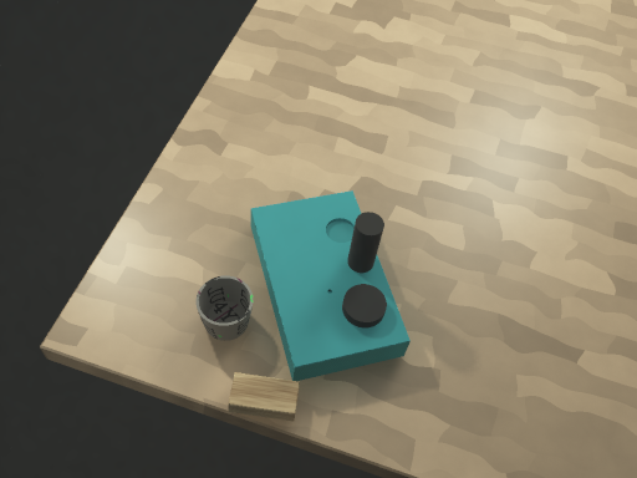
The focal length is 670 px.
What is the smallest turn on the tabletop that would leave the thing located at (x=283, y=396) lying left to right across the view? Approximately 7°
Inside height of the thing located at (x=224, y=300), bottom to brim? Approximately 38 mm
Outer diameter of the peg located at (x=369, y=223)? Approximately 27 mm
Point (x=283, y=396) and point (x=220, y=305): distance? Approximately 119 mm
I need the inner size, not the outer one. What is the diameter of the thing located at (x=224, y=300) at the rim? Approximately 48 mm
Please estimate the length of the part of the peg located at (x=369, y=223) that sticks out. Approximately 66 mm
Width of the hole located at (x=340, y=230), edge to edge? Approximately 31 mm
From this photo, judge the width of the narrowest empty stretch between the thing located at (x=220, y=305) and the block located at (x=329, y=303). Approximately 22 mm
